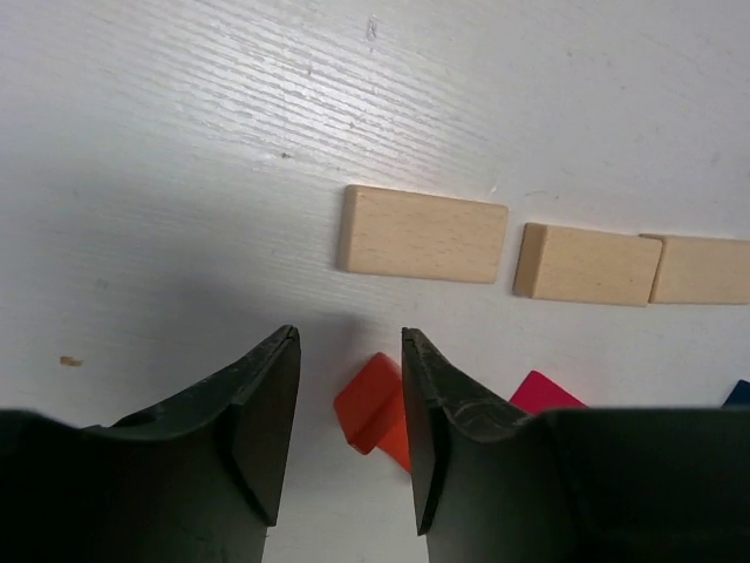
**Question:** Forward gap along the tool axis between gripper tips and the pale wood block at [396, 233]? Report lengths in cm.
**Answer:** 3.5 centimetres

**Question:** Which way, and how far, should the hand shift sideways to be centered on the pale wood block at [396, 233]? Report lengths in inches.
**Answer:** 0.6 inches to the right

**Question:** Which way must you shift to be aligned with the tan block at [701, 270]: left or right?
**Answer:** right

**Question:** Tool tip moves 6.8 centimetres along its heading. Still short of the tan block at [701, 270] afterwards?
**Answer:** no

